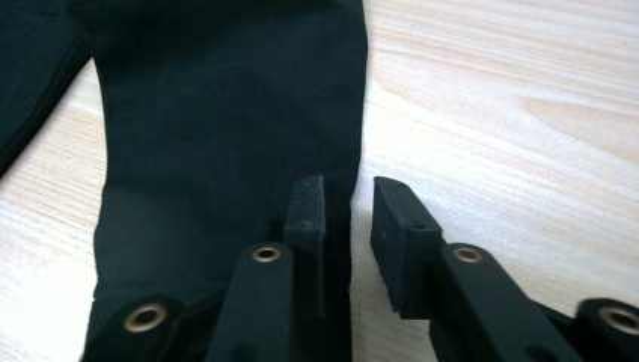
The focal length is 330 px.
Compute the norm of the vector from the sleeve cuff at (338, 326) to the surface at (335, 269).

17 millimeters

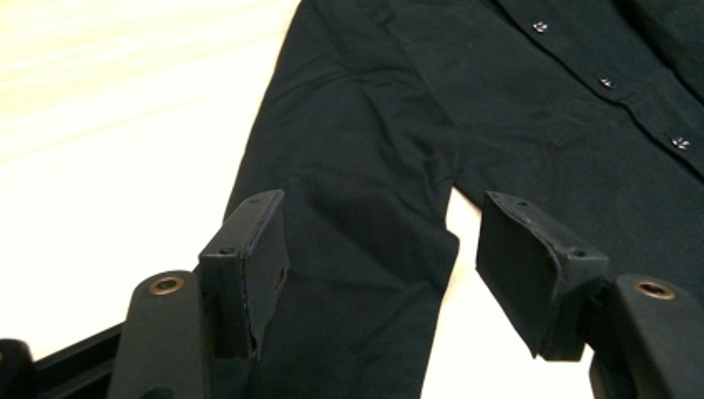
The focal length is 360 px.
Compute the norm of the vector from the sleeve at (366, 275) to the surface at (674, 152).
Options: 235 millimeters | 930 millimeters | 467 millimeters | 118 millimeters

235 millimeters

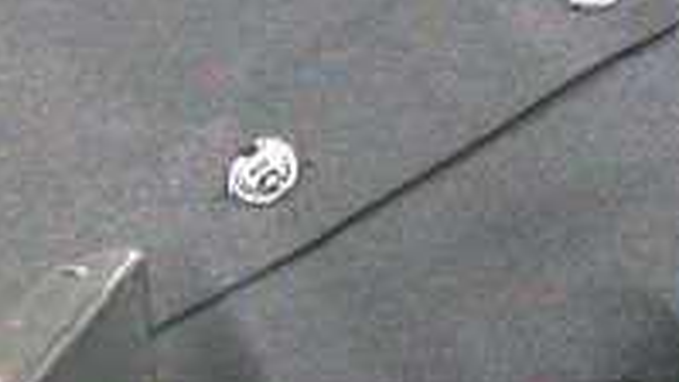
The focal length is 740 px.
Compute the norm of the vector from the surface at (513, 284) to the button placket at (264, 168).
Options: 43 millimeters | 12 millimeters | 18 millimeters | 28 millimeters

43 millimeters

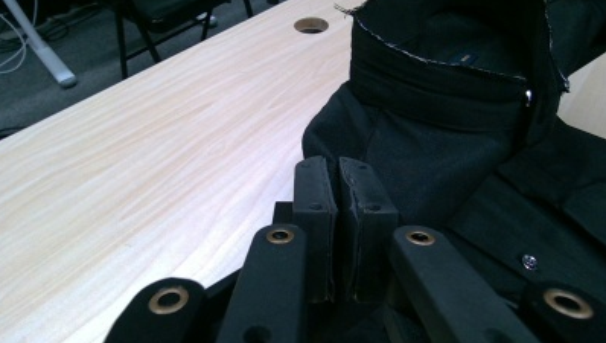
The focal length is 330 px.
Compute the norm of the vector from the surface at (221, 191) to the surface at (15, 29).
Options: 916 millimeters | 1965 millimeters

1965 millimeters

